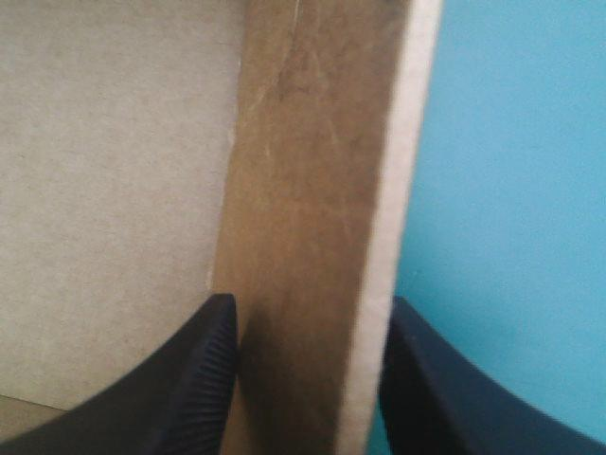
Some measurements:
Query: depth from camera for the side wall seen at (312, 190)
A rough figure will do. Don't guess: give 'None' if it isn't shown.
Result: About 0.09 metres
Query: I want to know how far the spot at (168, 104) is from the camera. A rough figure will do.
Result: About 0.18 metres
